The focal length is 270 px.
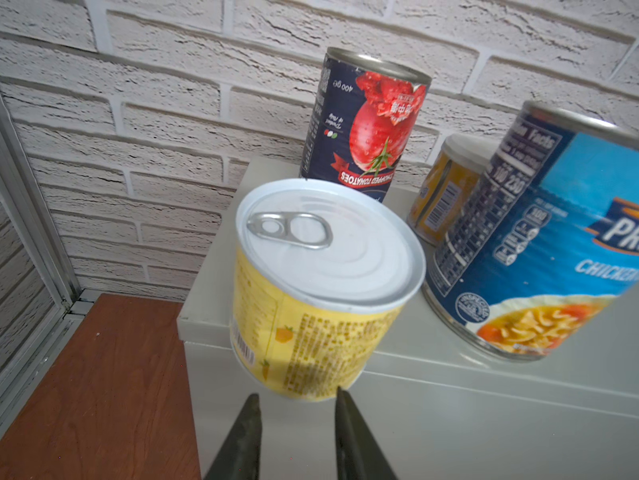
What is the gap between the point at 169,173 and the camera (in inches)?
16.29

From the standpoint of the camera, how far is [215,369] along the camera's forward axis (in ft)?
0.515

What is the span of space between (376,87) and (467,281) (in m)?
0.118

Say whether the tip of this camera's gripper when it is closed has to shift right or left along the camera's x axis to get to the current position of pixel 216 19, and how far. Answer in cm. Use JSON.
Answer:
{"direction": "left", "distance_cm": 11.4}

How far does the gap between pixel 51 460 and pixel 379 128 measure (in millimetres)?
531

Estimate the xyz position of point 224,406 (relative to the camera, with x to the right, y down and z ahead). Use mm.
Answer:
(-70, 114, 188)

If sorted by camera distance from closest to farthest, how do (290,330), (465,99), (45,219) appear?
1. (290,330)
2. (465,99)
3. (45,219)

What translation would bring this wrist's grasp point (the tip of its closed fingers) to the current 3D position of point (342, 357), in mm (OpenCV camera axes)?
(16, -14, 6)

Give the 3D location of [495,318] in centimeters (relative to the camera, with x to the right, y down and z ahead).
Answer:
(9.5, 4.1, 15.4)

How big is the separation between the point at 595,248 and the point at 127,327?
23.81 inches

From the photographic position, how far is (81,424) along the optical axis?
13.79 inches

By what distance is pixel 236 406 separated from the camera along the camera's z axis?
0.614 ft

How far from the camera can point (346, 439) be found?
0.236ft

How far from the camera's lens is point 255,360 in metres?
0.109

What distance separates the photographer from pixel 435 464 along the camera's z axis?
0.248 meters

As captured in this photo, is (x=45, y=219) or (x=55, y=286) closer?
(x=45, y=219)

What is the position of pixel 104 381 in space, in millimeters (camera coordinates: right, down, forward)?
(-344, 211, 397)

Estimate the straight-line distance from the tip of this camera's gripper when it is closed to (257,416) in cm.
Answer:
1.8

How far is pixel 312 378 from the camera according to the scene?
0.105 metres

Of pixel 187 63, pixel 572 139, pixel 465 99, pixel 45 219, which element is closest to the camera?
pixel 572 139

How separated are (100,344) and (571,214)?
1.992 ft

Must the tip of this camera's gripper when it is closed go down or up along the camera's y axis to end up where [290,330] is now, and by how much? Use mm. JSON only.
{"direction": "up", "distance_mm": 25}

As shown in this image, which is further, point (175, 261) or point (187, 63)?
point (175, 261)

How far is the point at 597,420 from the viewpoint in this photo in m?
0.189

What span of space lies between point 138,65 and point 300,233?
1.239 ft

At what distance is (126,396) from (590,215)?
1.797 ft

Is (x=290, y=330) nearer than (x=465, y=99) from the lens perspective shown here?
Yes
